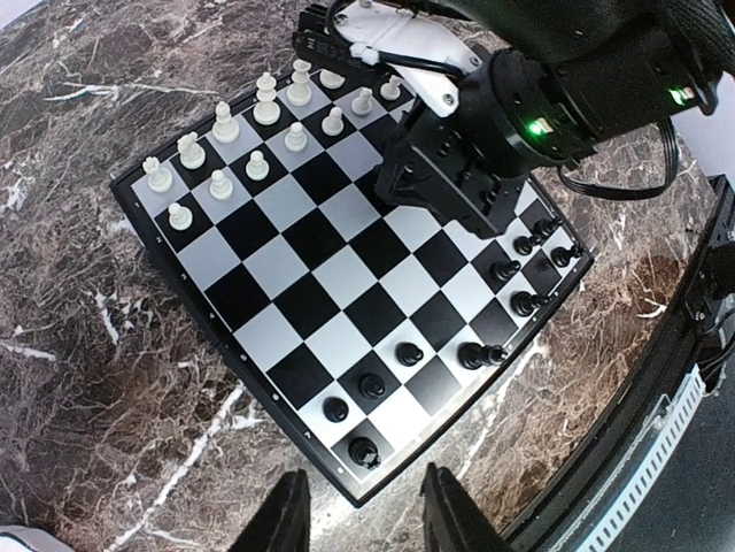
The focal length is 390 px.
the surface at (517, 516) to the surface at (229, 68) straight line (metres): 0.444
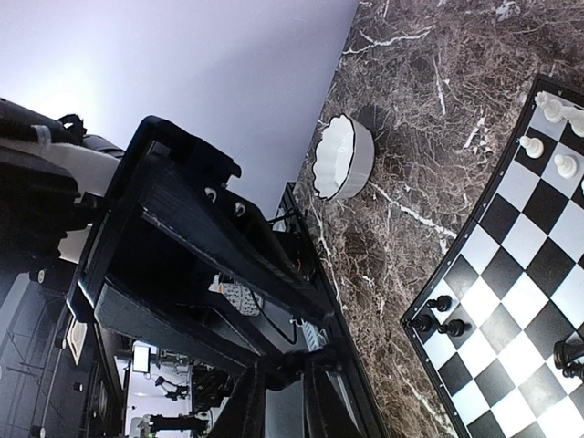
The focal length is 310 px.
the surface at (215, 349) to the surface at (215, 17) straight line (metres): 0.653
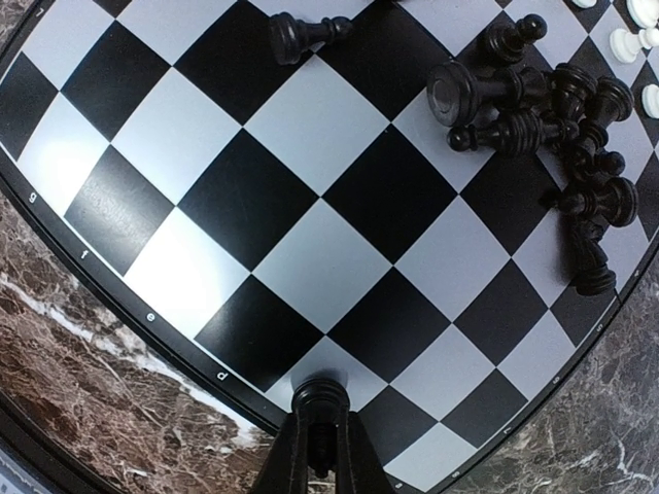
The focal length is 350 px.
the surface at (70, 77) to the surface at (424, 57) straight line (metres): 0.119
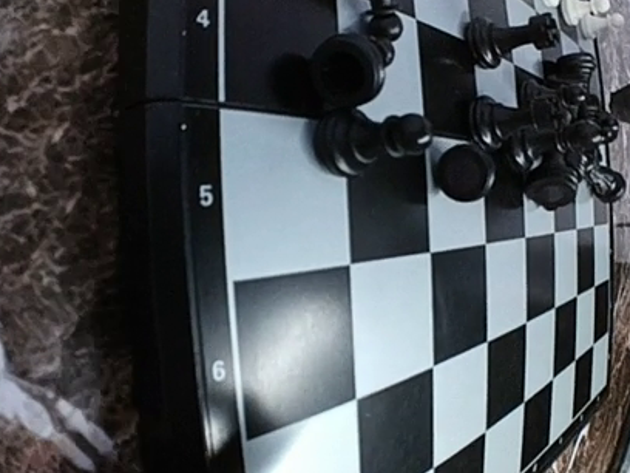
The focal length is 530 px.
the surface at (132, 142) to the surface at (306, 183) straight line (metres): 0.035
